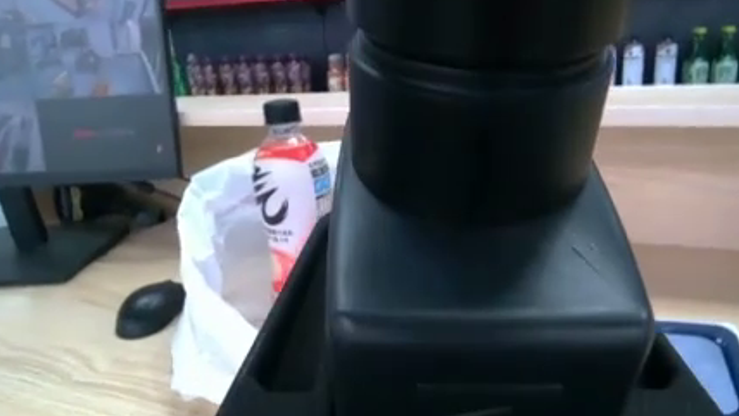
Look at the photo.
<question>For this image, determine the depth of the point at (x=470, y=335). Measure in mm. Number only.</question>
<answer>61</answer>
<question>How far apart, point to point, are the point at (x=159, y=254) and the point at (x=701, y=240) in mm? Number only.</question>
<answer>658</answer>
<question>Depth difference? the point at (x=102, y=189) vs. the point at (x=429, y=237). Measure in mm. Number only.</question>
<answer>826</answer>
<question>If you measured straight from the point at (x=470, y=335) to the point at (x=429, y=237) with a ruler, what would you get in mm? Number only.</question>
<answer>14</answer>
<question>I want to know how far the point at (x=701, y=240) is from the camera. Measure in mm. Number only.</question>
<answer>615</answer>
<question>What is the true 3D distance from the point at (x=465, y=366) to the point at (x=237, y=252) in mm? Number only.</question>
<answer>482</answer>
